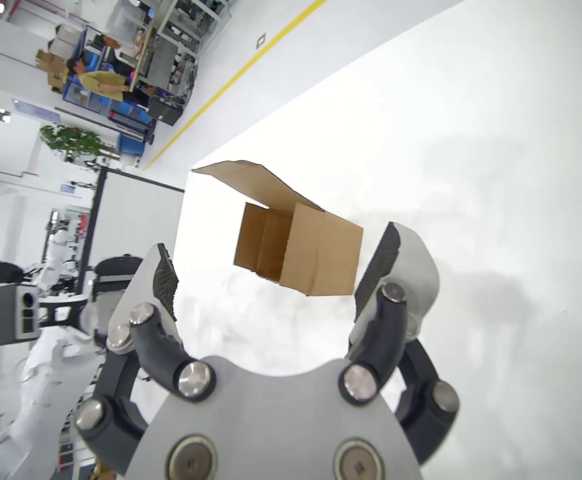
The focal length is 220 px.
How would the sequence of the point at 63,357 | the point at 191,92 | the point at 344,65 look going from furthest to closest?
the point at 191,92 > the point at 344,65 > the point at 63,357

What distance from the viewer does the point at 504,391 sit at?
0.14 metres

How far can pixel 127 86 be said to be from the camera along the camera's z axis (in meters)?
3.27

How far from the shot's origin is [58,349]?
1.087 ft

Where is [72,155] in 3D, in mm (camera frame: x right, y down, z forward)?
(-4271, -1582, 4269)

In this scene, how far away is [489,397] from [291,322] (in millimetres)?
216

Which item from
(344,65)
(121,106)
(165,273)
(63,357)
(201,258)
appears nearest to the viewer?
(165,273)

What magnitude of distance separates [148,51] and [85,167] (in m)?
3.12

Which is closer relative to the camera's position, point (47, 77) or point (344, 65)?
point (344, 65)

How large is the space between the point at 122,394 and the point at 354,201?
261 millimetres

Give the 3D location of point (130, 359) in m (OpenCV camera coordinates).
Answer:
(-0.048, 0.041, 0.068)

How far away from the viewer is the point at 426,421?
0.06 meters

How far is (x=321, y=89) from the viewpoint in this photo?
336 millimetres

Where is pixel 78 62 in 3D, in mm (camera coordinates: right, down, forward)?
(-3363, -2850, 3311)

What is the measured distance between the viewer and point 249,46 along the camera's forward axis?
204.1 cm

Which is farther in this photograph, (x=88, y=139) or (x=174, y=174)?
(x=88, y=139)

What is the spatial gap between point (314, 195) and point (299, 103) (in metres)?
0.18

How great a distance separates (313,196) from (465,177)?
0.18m

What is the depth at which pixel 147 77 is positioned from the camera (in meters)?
3.07

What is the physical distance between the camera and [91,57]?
11.012ft

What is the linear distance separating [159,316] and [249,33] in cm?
289.2

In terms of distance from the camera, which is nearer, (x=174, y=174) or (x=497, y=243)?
(x=497, y=243)

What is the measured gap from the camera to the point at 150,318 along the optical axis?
0.240 feet
